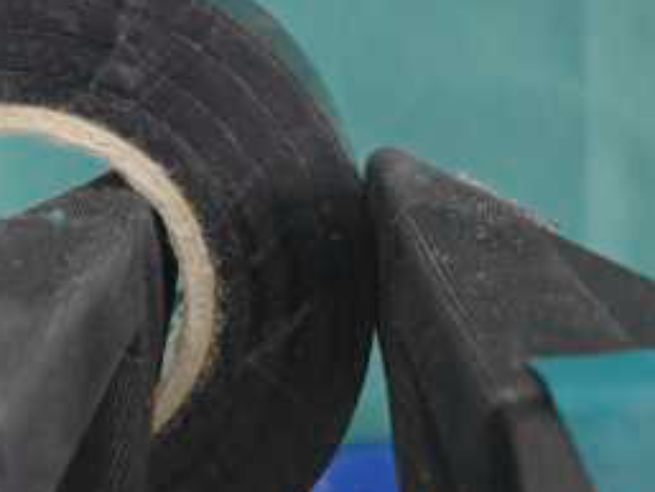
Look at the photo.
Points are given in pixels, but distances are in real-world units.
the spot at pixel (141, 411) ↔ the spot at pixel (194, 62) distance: 3.2cm
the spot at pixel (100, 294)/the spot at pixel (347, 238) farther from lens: The spot at pixel (347, 238)
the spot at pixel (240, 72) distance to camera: 14.6cm
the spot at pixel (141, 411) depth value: 14.6cm
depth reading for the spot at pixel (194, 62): 14.6cm
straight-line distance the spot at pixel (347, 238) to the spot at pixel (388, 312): 0.8cm
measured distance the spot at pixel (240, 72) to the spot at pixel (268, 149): 0.8cm
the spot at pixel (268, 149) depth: 14.9cm
